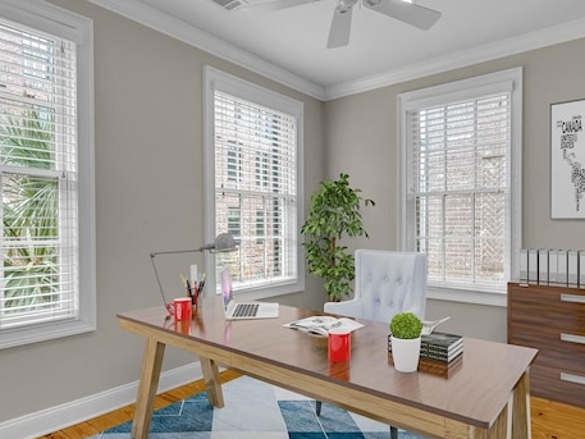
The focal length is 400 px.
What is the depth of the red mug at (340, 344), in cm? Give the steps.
Endpoints: (339, 330), (339, 363)
Real size ≈ 12.1 cm
Size in pixels = 363 - 330 = 33 px
Distance = focal length * real size / size in pixels = 400 * 12.1 / 33 = 146.7 cm
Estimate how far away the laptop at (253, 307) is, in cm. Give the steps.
Endpoints: (223, 304), (279, 304)
Real size ≈ 30.9 cm
Size in pixels = 279 - 223 = 56 px
Distance = focal length * real size / size in pixels = 400 * 30.9 / 56 = 220.7 cm
